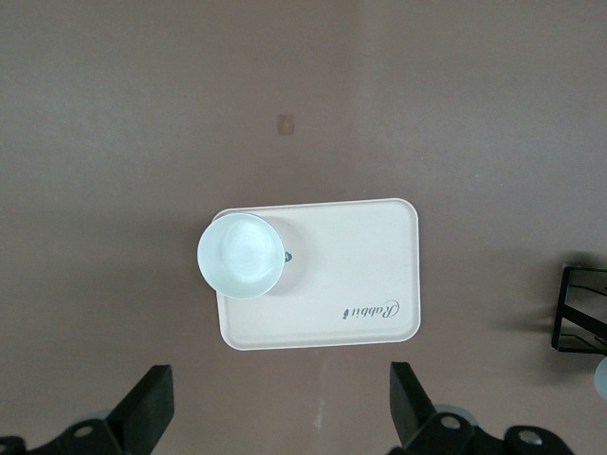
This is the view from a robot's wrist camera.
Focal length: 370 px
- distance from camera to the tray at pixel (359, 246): 55 cm
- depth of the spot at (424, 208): 54 cm
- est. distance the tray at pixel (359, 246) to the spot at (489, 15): 37 cm
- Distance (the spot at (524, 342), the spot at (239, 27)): 63 cm
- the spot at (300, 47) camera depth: 51 cm
